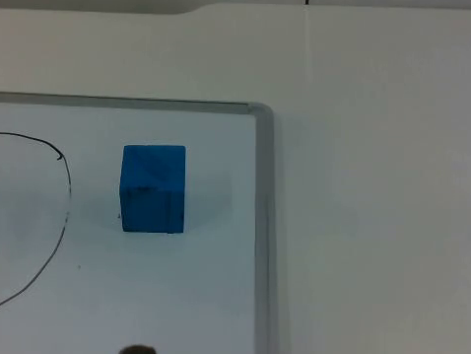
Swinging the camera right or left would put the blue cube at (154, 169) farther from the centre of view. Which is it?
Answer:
right
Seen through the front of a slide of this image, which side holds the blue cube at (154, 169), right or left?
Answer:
left
